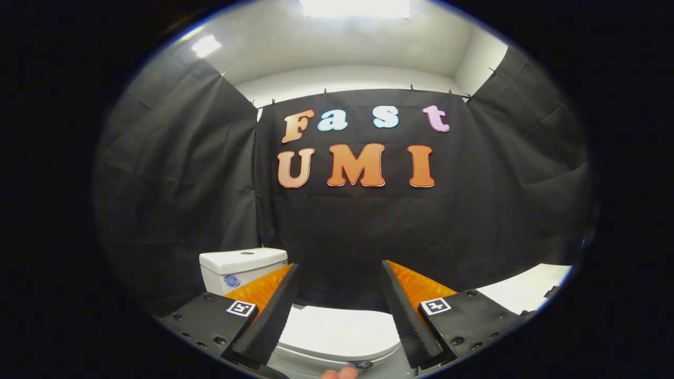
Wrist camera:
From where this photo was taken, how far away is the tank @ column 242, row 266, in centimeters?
Roughly 46.3 cm
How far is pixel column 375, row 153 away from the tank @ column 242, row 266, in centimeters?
Roughly 100.2 cm
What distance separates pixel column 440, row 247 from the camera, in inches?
Roughly 38.2 in
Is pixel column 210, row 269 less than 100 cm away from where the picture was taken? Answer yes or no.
Yes
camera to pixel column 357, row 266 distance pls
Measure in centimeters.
Roughly 108.4 cm
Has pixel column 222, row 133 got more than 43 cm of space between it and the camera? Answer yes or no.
Yes
